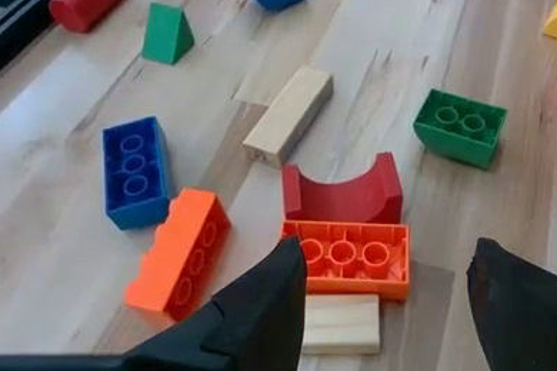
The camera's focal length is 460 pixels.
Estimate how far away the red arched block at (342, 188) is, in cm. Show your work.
Physical size ≈ 6.0 cm
Endpoints: (283, 188), (400, 188)
Apparent size = 400 - 283 = 117 px
Depth = focal length × physical size / apparent size = 460 × 6.0 / 117 = 23.6 cm
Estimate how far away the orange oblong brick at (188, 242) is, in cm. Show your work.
Physical size ≈ 6.6 cm
Endpoints: (150, 321), (213, 193)
Apparent size = √((213 - 150)² + (321 - 193)²) = 143 px
Depth = focal length × physical size / apparent size = 460 × 6.6 / 143 = 21.2 cm
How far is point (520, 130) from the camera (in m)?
0.29
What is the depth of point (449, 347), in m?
0.21
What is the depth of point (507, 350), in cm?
8.5
